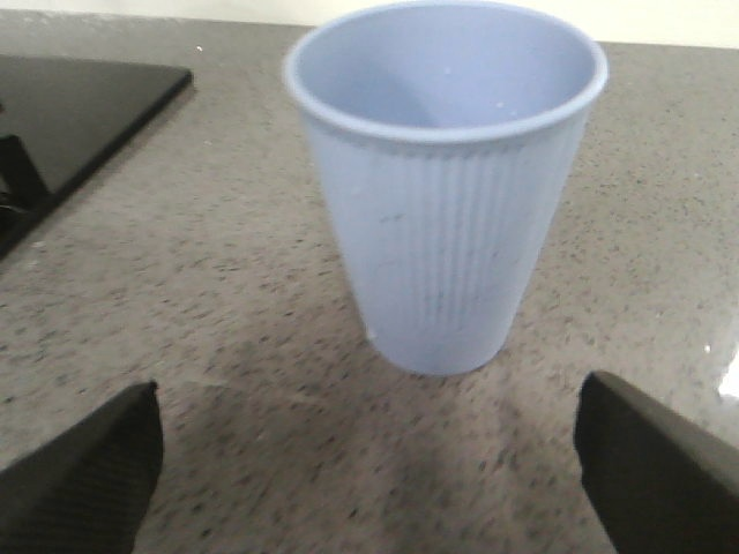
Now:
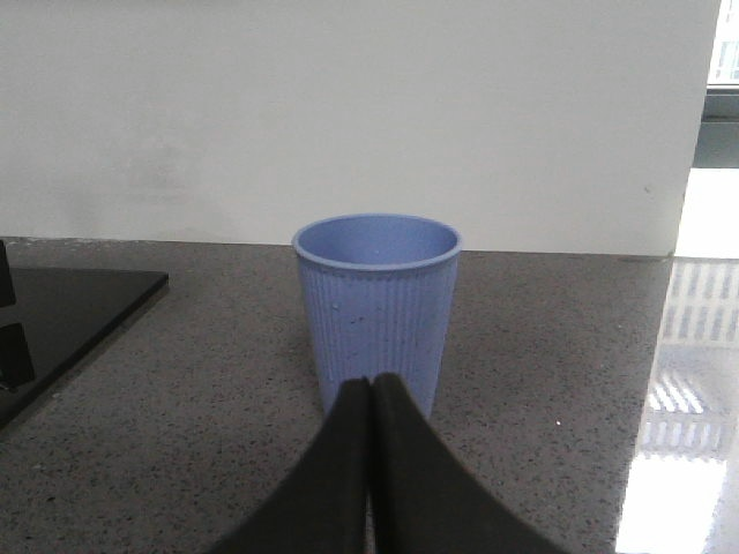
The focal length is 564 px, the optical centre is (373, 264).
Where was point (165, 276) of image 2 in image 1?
[188, 76]
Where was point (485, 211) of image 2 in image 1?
out of view
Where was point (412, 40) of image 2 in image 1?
out of view
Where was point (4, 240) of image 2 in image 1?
[20, 17]
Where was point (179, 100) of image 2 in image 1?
out of view
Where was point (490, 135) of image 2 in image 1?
out of view
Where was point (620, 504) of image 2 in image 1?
out of view
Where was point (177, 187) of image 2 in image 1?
out of view
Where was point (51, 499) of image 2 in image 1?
[6, 400]
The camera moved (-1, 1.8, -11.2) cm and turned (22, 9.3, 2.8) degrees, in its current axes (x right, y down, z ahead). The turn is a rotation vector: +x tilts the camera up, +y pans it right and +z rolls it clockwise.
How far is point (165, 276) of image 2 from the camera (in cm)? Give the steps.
In image 1: (188, 76)
Lens distortion: small
Corrected for the turn = (188, 76) rotated by (-22, -9.3, -2.8) degrees = (87, 306)
Shift in x = 87 - 165 = -78 px
Pixels from centre = 87 - 373 = -286 px
Depth = (focal length * move right - pixels from centre * move ahead) / shift = (564 * (-1) - (-286) * (-11.2)) / (-78) = (-564 - 3203.2) / (-78) = -3767.2 / (-78) = 48.3 cm
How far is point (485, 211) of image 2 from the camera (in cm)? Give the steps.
In image 1: out of view, so can't triangulate
Depth by eye ~ 54.6 cm
